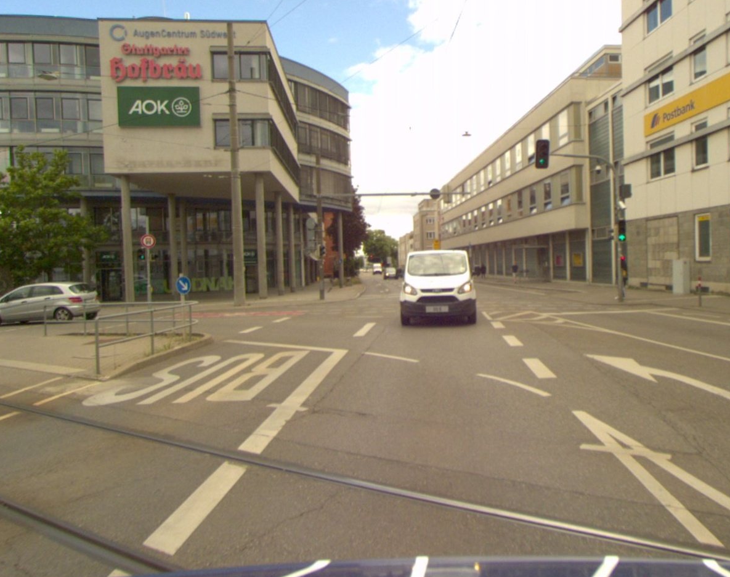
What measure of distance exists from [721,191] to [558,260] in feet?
67.0

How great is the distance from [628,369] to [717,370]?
1.28 m

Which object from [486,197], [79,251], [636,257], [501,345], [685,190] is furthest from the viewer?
[486,197]

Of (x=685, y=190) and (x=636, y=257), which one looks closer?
(x=685, y=190)

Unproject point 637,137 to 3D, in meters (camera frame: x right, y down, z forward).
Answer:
(13.48, -7.44, 26.05)

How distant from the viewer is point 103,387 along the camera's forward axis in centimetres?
887

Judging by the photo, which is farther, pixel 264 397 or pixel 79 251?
pixel 79 251

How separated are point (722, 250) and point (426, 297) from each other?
13779 millimetres

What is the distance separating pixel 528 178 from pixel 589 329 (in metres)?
33.0

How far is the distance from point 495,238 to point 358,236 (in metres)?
14.8

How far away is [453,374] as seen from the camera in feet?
27.3

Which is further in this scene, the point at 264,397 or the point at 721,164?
the point at 721,164

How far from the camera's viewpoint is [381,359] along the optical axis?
10105mm

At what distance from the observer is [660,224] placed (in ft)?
80.0

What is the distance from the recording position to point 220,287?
43826 millimetres

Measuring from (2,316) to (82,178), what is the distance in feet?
58.8

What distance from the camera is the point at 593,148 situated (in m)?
33.2

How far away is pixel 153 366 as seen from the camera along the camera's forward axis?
34.3ft

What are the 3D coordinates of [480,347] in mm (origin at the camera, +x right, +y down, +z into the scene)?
(2310, 1134, 10777)

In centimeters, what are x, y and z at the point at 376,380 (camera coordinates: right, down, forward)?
(23, 136, 838)

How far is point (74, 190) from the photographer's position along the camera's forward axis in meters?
37.8

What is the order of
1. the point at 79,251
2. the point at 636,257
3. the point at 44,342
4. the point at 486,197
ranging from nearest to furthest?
1. the point at 44,342
2. the point at 636,257
3. the point at 79,251
4. the point at 486,197

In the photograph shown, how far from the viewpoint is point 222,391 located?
8.25 meters
